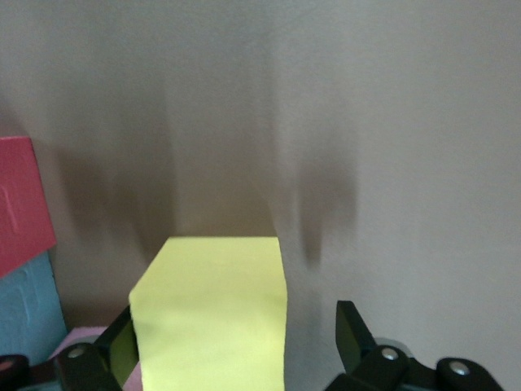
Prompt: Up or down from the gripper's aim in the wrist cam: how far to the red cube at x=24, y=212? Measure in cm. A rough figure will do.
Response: 6 centimetres up

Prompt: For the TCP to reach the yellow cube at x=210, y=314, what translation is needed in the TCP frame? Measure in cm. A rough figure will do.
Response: 1 centimetre to the left / 2 centimetres up / 4 centimetres back

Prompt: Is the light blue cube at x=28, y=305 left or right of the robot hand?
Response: Left

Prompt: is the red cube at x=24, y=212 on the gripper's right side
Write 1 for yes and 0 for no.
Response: 0

